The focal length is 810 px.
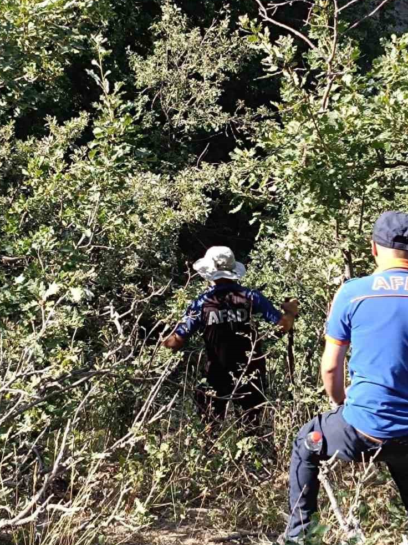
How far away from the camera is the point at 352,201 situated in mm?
4350

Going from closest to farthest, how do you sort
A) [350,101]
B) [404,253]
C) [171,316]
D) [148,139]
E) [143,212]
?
[404,253] < [350,101] < [171,316] < [143,212] < [148,139]

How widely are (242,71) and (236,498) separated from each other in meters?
10.5

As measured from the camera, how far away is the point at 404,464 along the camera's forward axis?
320 centimetres

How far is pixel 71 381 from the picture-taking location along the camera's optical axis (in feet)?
12.0

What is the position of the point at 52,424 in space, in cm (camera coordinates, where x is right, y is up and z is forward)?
(-70, -71, 385)

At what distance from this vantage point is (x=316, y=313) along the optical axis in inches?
199

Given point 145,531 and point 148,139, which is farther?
point 148,139

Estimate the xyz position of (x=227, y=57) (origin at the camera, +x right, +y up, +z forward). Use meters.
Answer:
(0.33, 3.02, 11.25)

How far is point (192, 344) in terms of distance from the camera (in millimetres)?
5651

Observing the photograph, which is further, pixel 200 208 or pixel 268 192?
pixel 200 208

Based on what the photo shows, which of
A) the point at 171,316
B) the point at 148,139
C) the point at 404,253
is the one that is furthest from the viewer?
the point at 148,139

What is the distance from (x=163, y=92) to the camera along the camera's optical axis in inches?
449

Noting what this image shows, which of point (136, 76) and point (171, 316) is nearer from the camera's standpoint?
point (171, 316)

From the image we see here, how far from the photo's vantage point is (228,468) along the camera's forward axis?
4.18 metres

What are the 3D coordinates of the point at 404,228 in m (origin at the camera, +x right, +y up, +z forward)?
(0.78, 0.17, 3.11)

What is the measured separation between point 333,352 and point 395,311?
0.32 metres

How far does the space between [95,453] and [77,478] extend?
1.62 ft

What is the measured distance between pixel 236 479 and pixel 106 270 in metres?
1.84

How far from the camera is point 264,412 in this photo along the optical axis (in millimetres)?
4528

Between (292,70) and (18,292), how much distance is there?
1802 millimetres

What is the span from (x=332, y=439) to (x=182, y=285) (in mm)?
4315

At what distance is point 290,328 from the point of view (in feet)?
14.5
